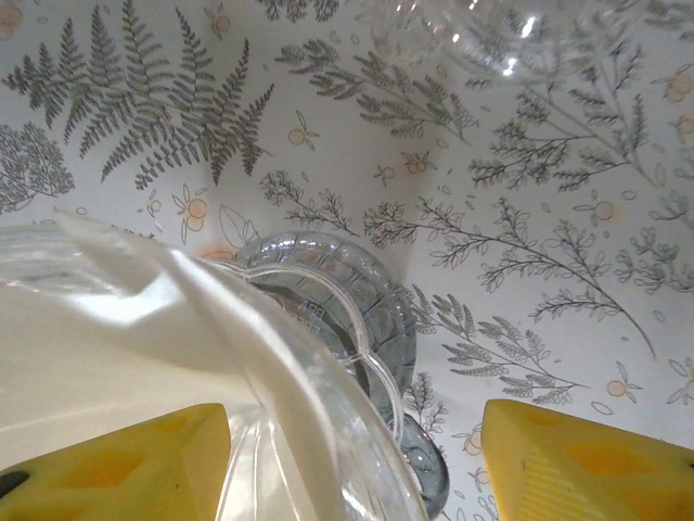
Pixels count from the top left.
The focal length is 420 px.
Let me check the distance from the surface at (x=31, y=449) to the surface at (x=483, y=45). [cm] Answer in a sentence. A straight line from the surface at (x=31, y=449) to the surface at (x=483, y=45) would be 32.0 centimetres long.
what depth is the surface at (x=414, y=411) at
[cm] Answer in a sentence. From where the picture was taken, the surface at (x=414, y=411) is about 22.4 centimetres away.
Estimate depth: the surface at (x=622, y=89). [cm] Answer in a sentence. Measured from the camera, the surface at (x=622, y=89) is 20.5 centimetres away.
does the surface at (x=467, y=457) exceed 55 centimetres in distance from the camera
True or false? false
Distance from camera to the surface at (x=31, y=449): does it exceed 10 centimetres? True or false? true
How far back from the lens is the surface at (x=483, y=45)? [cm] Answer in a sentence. The z-distance from the camera to the surface at (x=483, y=45) is 21.1 centimetres.
